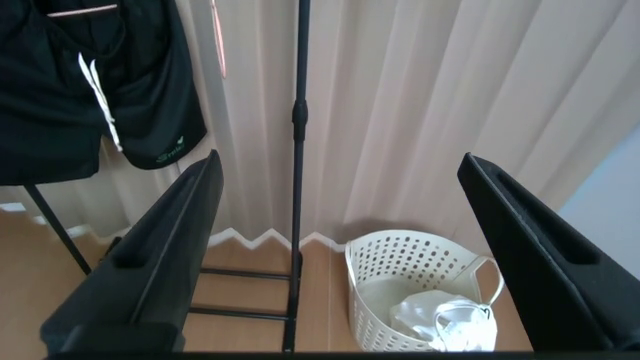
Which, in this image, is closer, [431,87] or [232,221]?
[431,87]

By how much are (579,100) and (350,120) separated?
2.198ft

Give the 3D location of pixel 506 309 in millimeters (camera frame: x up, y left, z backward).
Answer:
(-534, -767, -1325)

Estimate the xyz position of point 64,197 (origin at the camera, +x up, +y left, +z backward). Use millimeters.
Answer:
(-72, 1015, -1281)

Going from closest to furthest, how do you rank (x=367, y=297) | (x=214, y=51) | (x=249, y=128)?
(x=214, y=51), (x=249, y=128), (x=367, y=297)

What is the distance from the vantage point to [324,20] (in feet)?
2.73

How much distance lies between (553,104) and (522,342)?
889mm

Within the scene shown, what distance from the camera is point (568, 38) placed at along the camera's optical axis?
2.709 ft

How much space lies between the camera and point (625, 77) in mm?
895

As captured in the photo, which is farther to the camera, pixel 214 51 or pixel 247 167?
pixel 247 167

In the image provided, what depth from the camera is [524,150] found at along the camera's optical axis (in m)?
1.08

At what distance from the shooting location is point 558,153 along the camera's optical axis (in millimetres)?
1080

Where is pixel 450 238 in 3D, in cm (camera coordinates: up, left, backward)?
(-25.8, -57.4, -142.2)

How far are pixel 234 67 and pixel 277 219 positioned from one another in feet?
2.32

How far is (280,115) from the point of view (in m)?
1.03

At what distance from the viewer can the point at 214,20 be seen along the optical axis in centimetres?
79.8

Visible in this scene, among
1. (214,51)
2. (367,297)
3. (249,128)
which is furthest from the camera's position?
(367,297)

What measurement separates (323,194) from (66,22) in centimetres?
94.5

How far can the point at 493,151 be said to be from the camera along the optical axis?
3.562ft

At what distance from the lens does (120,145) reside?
748 mm

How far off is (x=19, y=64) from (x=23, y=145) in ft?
0.55

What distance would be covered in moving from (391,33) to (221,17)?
16.93 inches

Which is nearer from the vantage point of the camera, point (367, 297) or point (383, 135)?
point (383, 135)
